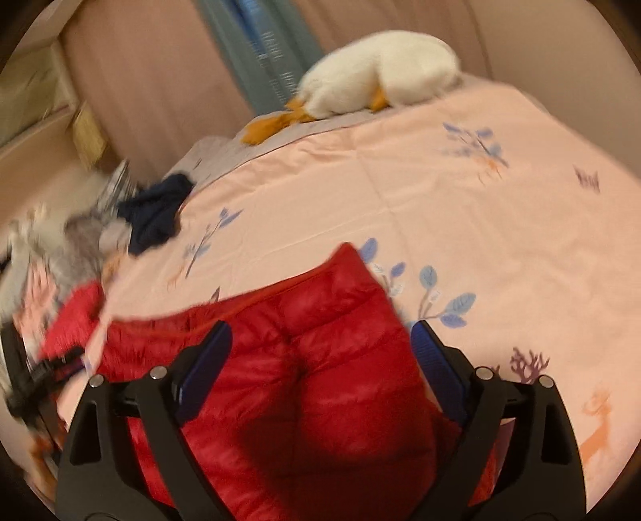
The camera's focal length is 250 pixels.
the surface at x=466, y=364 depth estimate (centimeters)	7
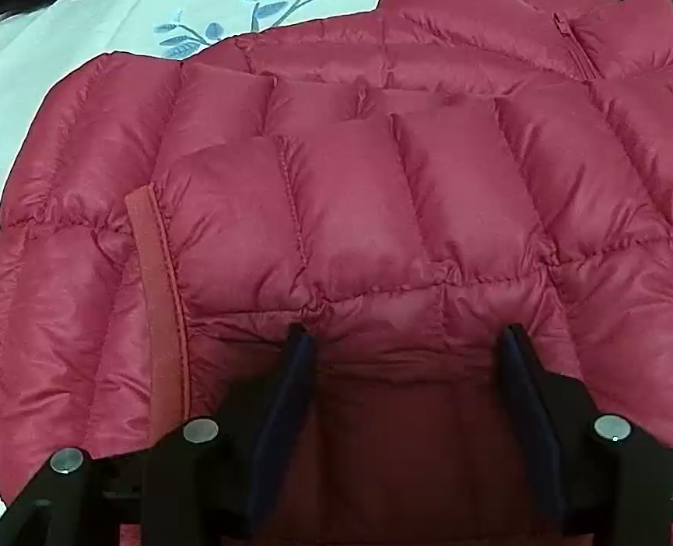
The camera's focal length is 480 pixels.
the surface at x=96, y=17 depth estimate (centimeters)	30
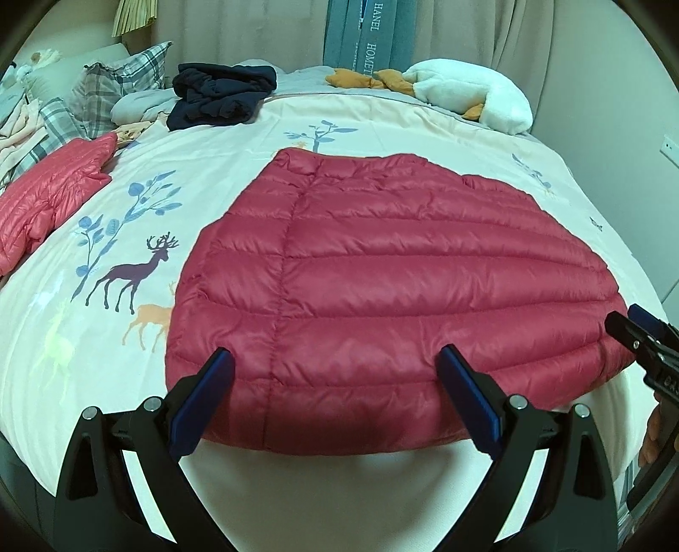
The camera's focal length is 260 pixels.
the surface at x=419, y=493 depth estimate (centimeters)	11
